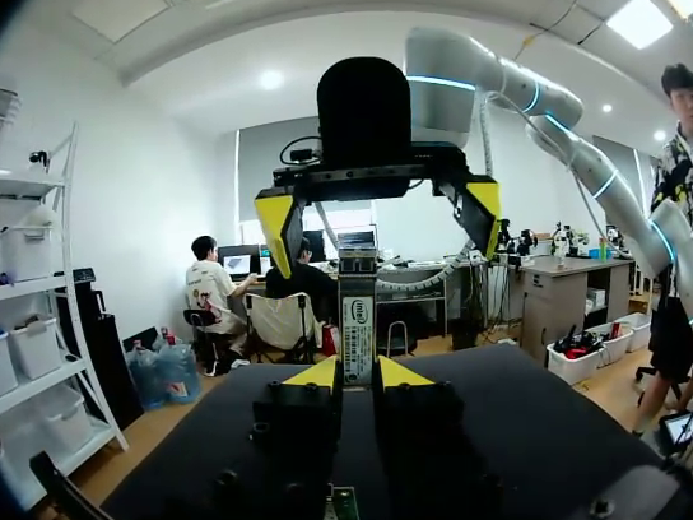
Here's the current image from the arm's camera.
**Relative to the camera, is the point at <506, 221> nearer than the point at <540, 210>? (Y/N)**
Y

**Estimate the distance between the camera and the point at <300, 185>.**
0.18 m

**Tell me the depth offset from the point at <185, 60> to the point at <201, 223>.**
1.53 m

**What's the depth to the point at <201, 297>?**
1.93 m

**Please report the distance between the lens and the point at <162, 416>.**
1.26 m

